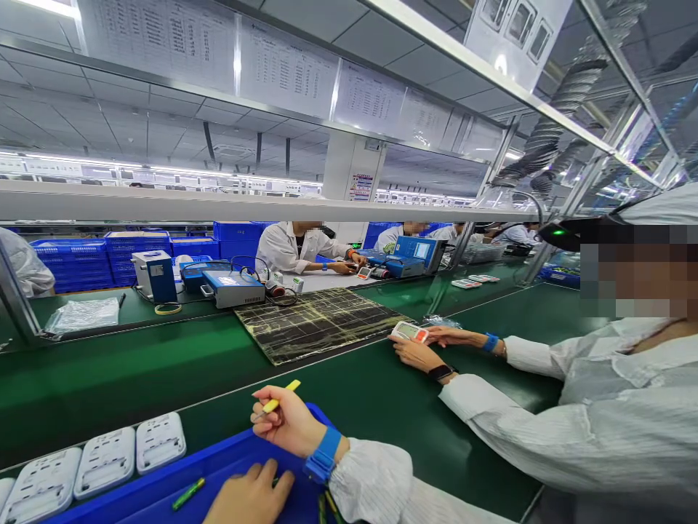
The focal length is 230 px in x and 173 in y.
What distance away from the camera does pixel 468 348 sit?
31.75 inches

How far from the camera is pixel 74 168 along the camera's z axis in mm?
2306

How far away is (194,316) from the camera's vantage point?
0.687m

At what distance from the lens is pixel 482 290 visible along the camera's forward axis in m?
1.673

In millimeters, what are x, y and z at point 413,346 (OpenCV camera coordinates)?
(150, 283, 657)

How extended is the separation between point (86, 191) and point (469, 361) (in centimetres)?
99.4

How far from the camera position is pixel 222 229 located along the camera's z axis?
252.8 cm

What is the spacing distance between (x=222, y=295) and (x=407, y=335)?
0.595 meters

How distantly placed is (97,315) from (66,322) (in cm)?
7.7

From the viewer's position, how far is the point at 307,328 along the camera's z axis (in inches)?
27.70

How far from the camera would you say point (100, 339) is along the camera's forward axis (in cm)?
52.9

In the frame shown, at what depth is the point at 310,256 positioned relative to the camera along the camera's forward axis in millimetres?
1436

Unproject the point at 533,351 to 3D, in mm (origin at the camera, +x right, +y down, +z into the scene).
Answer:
(445, 304, 766)

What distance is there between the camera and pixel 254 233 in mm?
2868

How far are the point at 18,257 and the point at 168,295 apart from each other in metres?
0.595

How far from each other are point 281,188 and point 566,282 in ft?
13.112

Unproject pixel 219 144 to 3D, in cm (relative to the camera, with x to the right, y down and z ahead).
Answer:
(-274.0, -342.3, 441.8)
